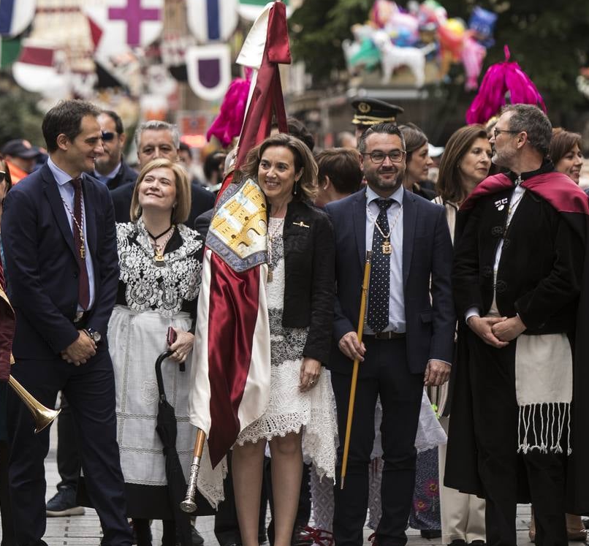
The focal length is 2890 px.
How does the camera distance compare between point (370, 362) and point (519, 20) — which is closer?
point (370, 362)

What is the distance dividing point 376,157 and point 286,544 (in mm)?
1985

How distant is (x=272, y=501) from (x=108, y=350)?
1.11 metres

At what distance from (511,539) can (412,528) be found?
3180mm

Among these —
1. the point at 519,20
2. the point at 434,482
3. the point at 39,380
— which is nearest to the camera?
the point at 39,380

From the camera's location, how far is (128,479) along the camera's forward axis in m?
14.1

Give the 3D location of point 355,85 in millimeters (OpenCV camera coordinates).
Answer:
(1303, -3995, 61836)

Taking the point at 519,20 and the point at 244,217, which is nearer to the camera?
the point at 244,217

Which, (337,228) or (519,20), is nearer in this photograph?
(337,228)

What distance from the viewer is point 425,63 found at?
172ft

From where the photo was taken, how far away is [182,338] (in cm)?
1397

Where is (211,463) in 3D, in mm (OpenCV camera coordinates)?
(-392, 898, 13674)

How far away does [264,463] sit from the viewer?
50.0 ft

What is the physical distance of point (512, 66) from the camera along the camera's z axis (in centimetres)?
1829

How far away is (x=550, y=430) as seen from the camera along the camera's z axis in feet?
44.9

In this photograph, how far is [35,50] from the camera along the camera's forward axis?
5469cm

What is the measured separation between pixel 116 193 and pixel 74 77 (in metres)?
55.9

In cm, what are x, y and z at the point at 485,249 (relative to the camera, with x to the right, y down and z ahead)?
(92, -11, 1398)

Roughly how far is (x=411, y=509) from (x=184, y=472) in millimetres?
1470

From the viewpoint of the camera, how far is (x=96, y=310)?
45.1 feet

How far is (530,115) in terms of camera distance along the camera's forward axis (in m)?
13.9

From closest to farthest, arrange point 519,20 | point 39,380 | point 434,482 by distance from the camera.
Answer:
1. point 39,380
2. point 434,482
3. point 519,20

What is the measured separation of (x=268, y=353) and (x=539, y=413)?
1324 mm
